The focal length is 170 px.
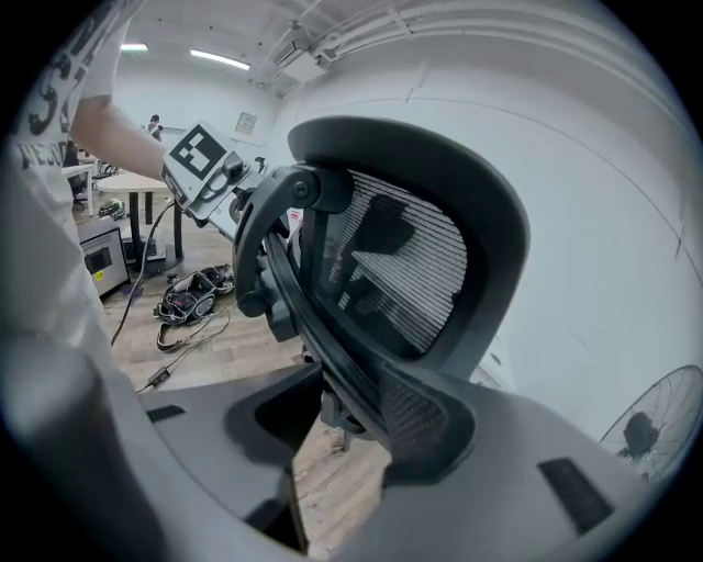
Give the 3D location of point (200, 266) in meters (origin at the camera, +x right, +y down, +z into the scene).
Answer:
(-1.497, -0.130, 1.270)

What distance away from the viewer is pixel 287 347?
3.477 ft

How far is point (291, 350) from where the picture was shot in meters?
1.05

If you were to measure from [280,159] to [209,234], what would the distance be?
2121mm

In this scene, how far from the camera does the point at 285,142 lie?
8.708ft

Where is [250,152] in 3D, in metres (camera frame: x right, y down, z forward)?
(-2.781, -3.481, 3.384)

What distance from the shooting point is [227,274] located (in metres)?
1.17

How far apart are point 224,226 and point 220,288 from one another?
120.4cm

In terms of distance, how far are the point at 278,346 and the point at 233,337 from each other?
1.013 ft

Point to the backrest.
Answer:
(401, 274)

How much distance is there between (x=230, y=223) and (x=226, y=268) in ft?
4.56

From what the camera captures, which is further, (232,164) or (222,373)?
(222,373)

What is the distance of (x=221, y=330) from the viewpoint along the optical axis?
0.90 meters

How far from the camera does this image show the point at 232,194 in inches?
7.07

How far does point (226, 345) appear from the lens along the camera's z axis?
842 millimetres

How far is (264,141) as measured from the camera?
3.43 metres
